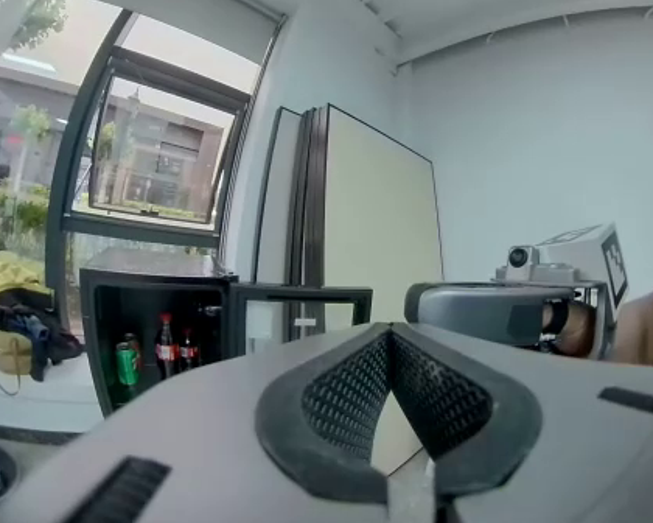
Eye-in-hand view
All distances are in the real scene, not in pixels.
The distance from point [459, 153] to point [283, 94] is 113.6 cm.
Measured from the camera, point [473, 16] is 87.3 cm away.
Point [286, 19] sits 110.6 cm from the camera.
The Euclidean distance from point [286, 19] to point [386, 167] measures 128.1 cm.
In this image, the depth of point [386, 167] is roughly 111.1 cm.
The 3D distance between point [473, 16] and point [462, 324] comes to 211.0 cm.
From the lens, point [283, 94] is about 110.6 cm away.
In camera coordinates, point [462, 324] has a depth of 10.6 cm.
